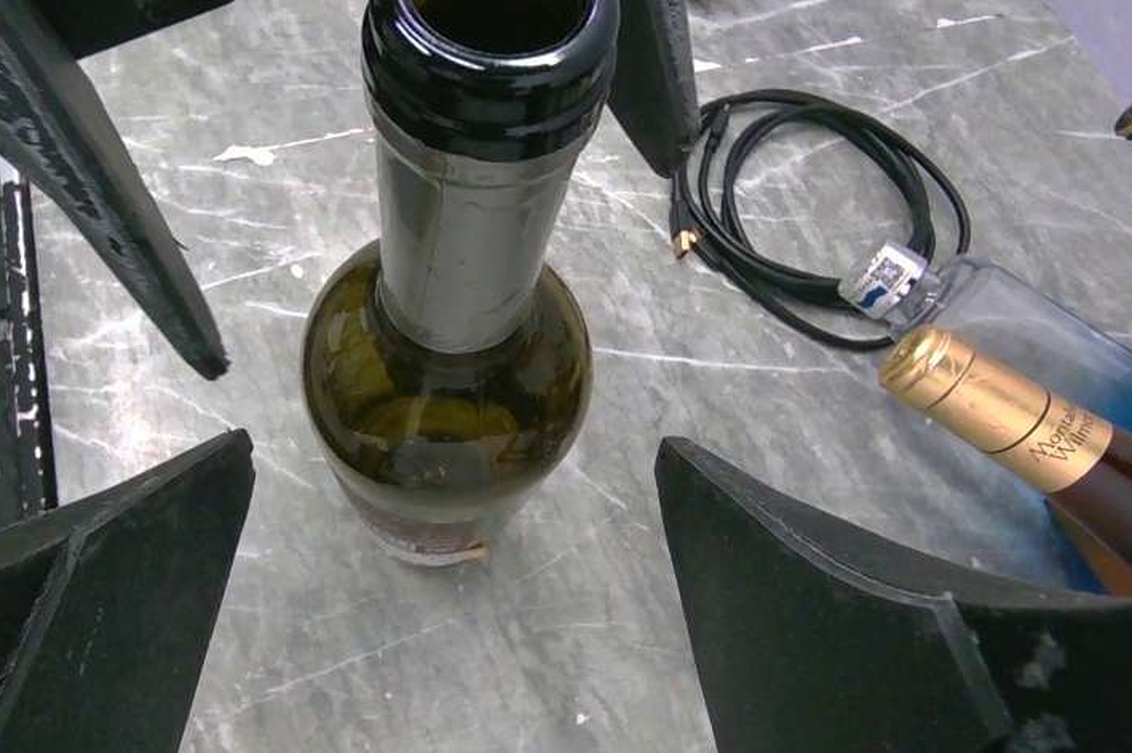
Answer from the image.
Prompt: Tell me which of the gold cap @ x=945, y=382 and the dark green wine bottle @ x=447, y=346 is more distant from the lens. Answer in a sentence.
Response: Of the two, the gold cap @ x=945, y=382 and the dark green wine bottle @ x=447, y=346, the farther is the gold cap.

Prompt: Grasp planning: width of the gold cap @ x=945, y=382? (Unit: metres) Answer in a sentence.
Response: The span of the gold cap @ x=945, y=382 from edge to edge is 0.026 m.

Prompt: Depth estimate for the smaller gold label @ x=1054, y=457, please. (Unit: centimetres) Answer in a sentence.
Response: The z-distance from the camera to the smaller gold label @ x=1054, y=457 is 22.1 cm.

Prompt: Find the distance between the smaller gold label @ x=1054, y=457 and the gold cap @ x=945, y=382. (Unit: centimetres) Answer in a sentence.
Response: The direct distance between the smaller gold label @ x=1054, y=457 and the gold cap @ x=945, y=382 works out to 3.9 cm.

